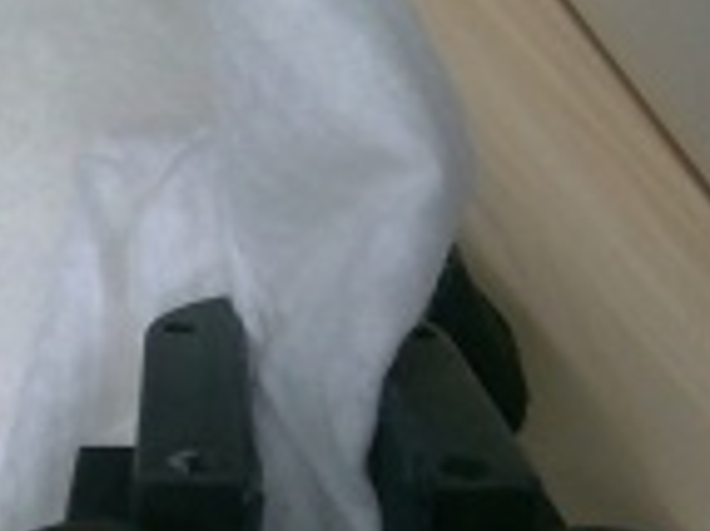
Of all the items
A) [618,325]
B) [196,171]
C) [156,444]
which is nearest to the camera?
[156,444]

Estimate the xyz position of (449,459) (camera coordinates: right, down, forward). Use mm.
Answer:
(6, 14, 77)

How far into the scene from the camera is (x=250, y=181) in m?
0.095

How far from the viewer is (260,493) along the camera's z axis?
7.4cm

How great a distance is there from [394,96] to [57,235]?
0.045 m

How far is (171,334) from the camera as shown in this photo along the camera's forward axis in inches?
3.65

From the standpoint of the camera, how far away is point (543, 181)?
0.805 feet

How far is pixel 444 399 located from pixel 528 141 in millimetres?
169

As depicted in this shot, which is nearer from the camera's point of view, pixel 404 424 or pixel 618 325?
pixel 404 424

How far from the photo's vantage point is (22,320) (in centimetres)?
11.0

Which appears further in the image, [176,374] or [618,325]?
[618,325]

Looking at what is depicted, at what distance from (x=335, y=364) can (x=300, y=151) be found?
0.018m

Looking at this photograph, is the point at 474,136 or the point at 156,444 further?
the point at 474,136

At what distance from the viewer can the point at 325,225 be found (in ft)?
0.304

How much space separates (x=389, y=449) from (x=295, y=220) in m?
0.023

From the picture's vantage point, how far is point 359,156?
0.089m

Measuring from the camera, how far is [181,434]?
0.077 meters

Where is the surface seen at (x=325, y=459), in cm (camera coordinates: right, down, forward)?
(-0.3, 1.6, 8.7)

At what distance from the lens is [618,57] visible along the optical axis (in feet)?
0.795

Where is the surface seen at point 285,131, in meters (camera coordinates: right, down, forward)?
(-0.006, -0.011, 0.091)

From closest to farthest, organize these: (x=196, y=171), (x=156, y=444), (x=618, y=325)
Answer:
(x=156, y=444) < (x=196, y=171) < (x=618, y=325)

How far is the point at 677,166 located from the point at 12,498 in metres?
0.184

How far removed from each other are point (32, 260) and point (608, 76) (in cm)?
17.2
